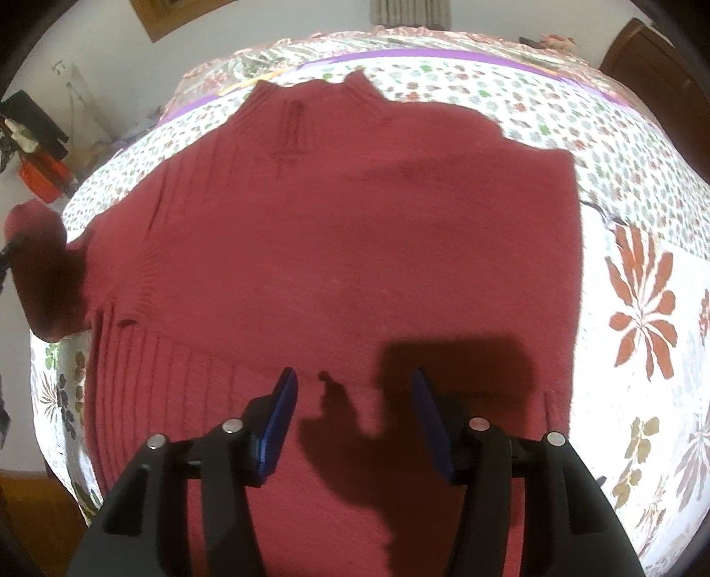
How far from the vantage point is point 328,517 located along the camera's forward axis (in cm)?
15.2

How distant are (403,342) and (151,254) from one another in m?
0.252

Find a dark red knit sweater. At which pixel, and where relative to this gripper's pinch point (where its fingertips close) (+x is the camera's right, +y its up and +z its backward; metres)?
(346, 231), offset (-0.006, 0.084, -0.052)

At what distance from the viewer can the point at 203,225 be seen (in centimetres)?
21.1

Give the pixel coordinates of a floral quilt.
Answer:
(644, 284)

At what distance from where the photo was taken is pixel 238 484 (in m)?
0.054

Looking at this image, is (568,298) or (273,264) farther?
(273,264)

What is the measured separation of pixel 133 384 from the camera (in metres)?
0.196

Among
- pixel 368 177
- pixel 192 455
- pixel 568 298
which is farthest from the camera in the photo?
pixel 368 177

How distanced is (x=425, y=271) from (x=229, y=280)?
14.4cm

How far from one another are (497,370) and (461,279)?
62 mm

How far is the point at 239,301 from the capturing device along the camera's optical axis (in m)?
0.189

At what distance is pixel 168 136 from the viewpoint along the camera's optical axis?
26.2 centimetres

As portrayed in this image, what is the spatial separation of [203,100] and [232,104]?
0.092 meters

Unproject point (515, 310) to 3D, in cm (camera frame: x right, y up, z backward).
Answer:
(10.1, -0.6, -14.9)

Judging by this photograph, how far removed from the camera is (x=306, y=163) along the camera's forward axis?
20.2cm

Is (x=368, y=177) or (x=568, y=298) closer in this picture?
(x=568, y=298)

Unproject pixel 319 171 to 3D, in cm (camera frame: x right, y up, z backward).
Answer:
(-2.7, 10.2, -19.6)

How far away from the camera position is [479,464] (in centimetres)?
5.8
